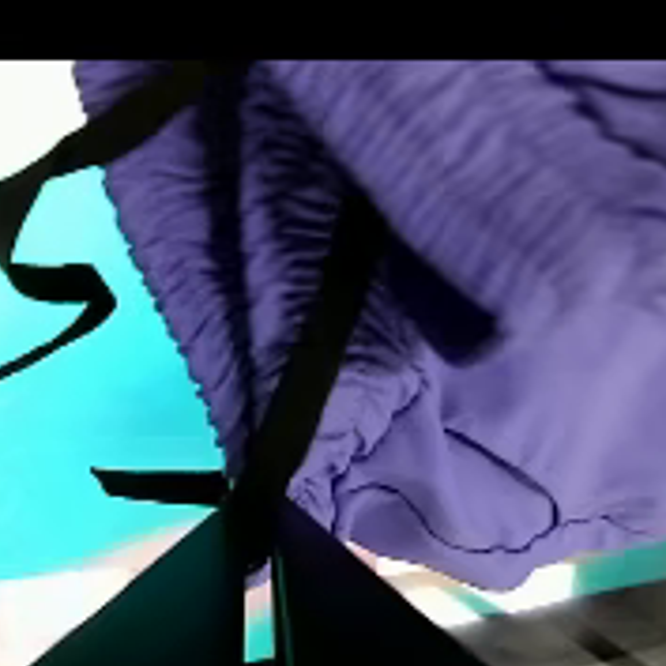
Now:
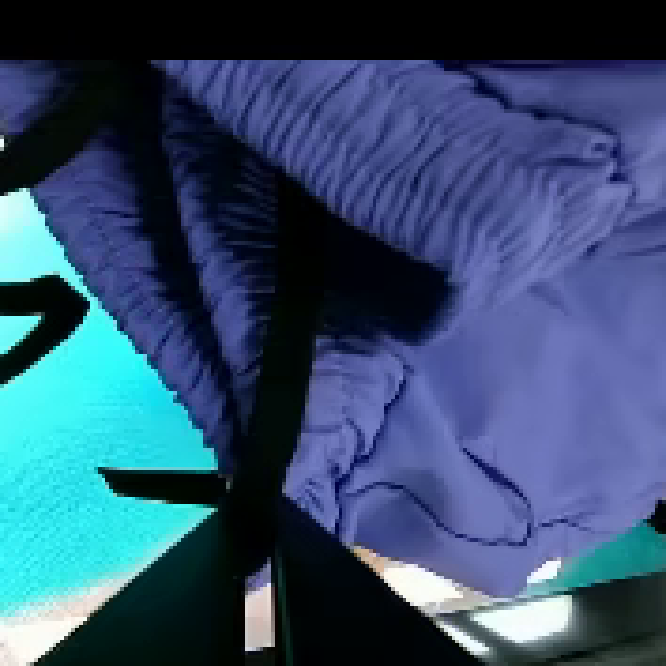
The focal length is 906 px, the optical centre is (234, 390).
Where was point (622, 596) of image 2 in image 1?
[651, 603]
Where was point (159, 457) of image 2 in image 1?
[152, 459]
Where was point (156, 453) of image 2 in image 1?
[148, 455]
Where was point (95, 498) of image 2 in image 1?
[78, 505]
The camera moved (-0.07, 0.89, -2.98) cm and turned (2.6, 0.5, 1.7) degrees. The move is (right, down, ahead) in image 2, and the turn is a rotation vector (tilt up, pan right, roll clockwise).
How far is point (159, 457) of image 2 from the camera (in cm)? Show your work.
In image 1: (152, 459)
Lens distortion: small
Corrected for the turn = (152, 459) rotated by (-2.6, -0.5, -1.7) degrees = (146, 503)
Shift in y = 503 - 457 = 46 px
Pixels from centre = 503 - 390 = 113 px
Depth = (focal length * move down - pixels from centre * move ahead) / shift = (906 * 0.89 - 113 * (-2.98)) / 46 = (806.34 - (-336.74)) / 46 = 1143.08 / 46 = 24.8 cm
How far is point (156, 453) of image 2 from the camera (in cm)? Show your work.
In image 1: (148, 455)
Lens distortion: small
Corrected for the turn = (148, 455) rotated by (-2.6, -0.5, -1.7) degrees = (142, 499)
Shift in y = 499 - 453 = 46 px
Pixels from centre = 499 - 390 = 109 px
Depth = (focal length * move down - pixels from centre * move ahead) / shift = (906 * 0.89 - 109 * (-2.98)) / 46 = (806.34 - (-324.82)) / 46 = 1131.16 / 46 = 24.6 cm
